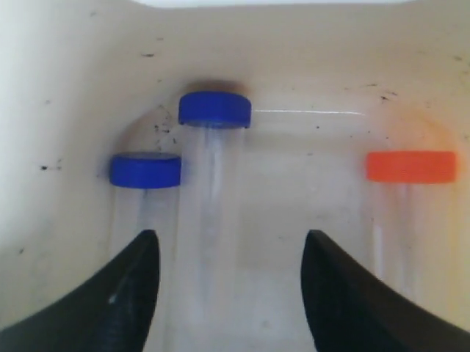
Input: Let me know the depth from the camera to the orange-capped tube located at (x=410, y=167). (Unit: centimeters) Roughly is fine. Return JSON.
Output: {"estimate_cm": 16}
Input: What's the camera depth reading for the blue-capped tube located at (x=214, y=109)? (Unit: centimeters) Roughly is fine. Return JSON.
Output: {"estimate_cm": 16}
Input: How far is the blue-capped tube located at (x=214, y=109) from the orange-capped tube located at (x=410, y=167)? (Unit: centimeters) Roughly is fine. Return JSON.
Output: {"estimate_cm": 9}
